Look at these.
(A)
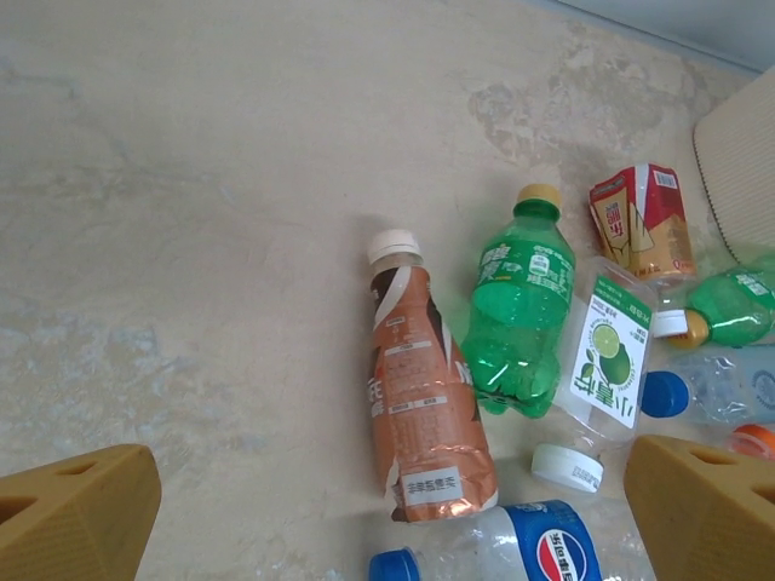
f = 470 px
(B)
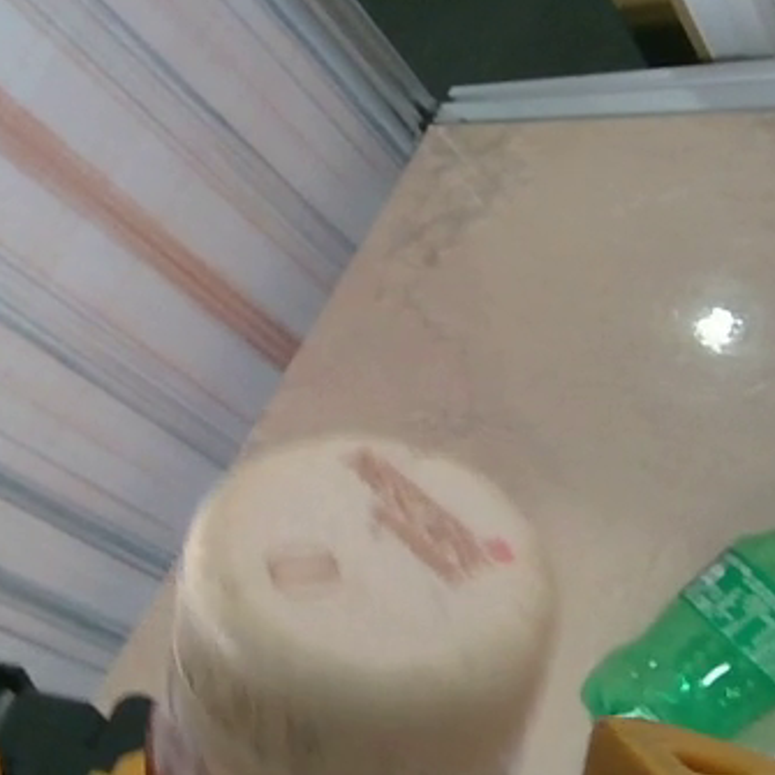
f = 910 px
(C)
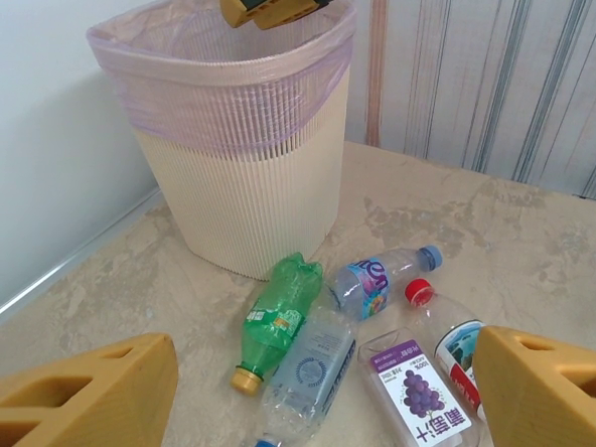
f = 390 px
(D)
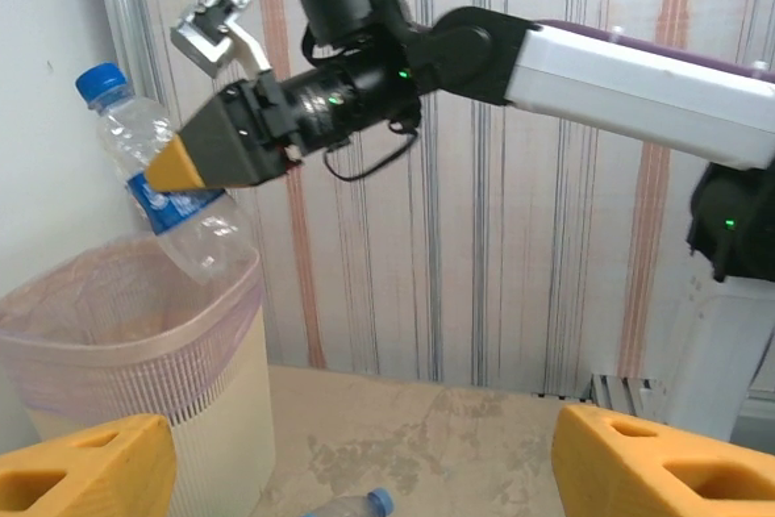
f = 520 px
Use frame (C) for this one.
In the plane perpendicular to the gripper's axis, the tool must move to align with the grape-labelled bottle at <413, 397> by 8.6 cm right and 24.8 cm down.
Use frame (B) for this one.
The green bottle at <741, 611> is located 34.5 cm from the end effector's fingertips.
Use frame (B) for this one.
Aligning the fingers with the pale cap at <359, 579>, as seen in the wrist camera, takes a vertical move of 2.9 cm up.
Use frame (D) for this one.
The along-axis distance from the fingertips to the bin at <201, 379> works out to 31.2 cm.
